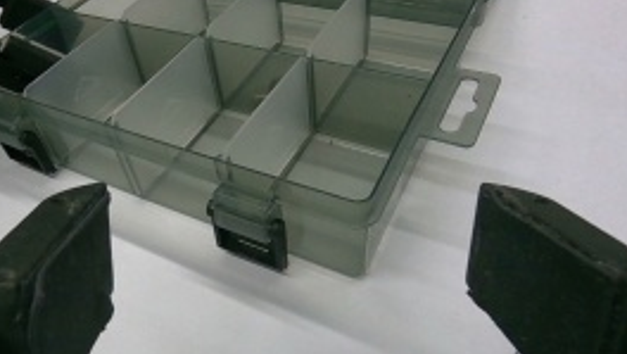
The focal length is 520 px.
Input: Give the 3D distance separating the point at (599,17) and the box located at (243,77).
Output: 19.0 cm
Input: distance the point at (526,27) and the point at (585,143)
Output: 9.0 cm
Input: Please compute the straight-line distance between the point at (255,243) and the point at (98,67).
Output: 12.1 cm
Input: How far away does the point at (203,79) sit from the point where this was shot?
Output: 22.6 cm
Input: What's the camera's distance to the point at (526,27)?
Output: 28.5 cm
